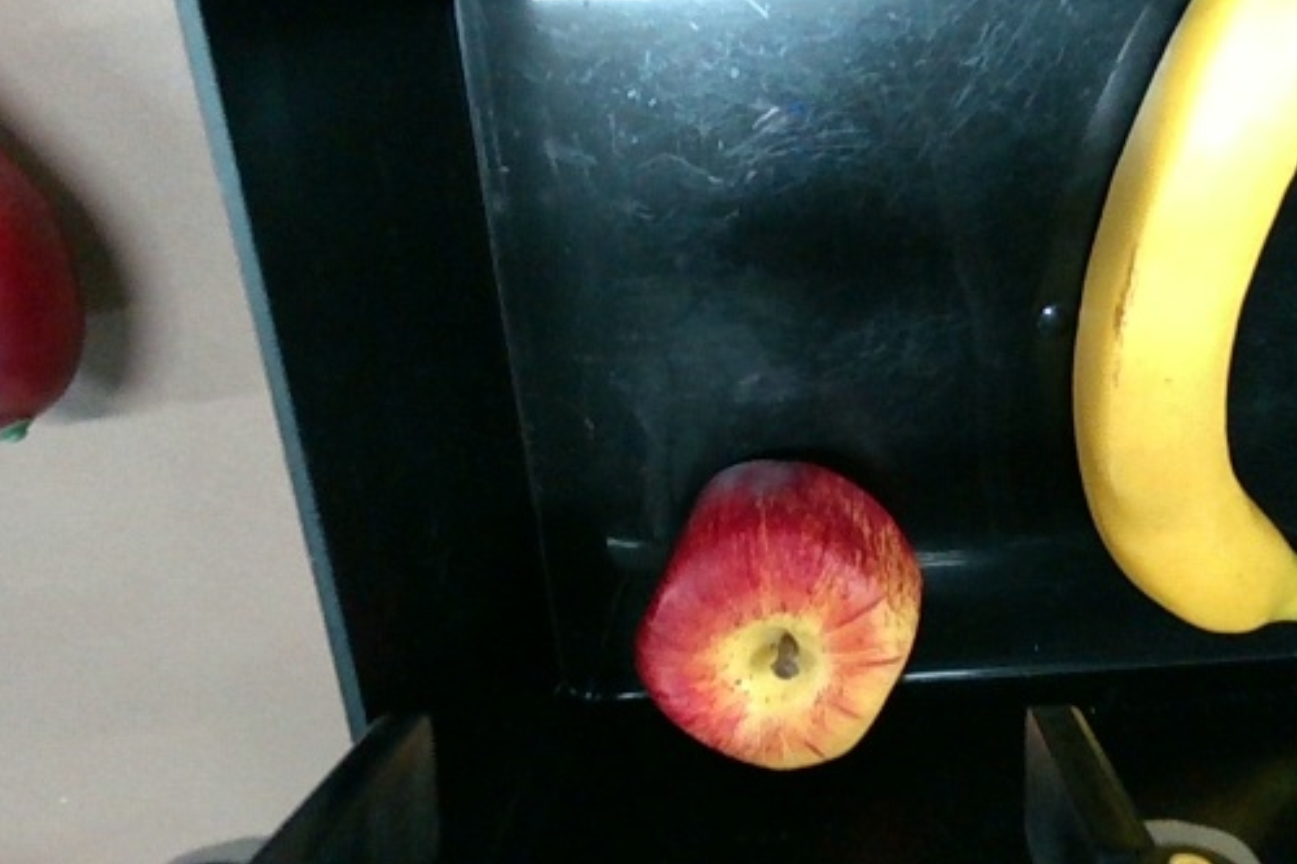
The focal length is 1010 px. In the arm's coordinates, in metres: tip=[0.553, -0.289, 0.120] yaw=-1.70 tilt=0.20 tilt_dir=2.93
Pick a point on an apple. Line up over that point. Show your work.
Apple: at (776, 629)
Going straight down, the gripper lands at: (758, 542)
Gap right in the picture ≈ 0.004 m
Gap up in the picture ≈ -0.023 m
Picture right, in the arm's axes = (cos(yaw), sin(yaw)) = (cos(-1.70), sin(-1.70)) = (-0.129, -0.992)
Picture up, in the arm's axes = (-sin(yaw), cos(yaw)) = (0.992, -0.129)
Move = gap right × picture right + gap up × picture up = 0.004 × (-0.129, -0.992) + (-0.023) × (0.992, -0.129) = (-0.023, -0.001) m
Goal = tip + move = (0.553, -0.289) + (-0.023, -0.001) = (0.530, -0.290) m
Distance to move = √((-0.023)² + (-0.001)²) = 0.023 m
Already lined up (within 0.02 m)? 0.023 ≥ 0.02, so no
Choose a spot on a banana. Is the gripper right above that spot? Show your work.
Banana: at (1249, 68)
Going straight down, the gripper lands at: (758, 542)
Gap right in the picture ≈ 0.113 m
Gap up in the picture ≈ 0.101 m
Picture right, in the arm's axes = (cos(yaw), sin(yaw)) = (cos(-1.70), sin(-1.70)) = (-0.129, -0.992)
Picture up, in the arm's axes = (-sin(yaw), cos(yaw)) = (0.992, -0.129)
Move = gap right × picture right + gap up × picture up = 0.113 × (-0.129, -0.992) + 0.101 × (0.992, -0.129) = (0.086, -0.125) m
Goal = tip + move = (0.553, -0.289) + (0.086, -0.125) = (0.639, -0.414) m
Distance to move = √(0.086² + (-0.125)²) = 0.152 m
Lined up (within 0.02 m)? 0.152 ≥ 0.02, so no
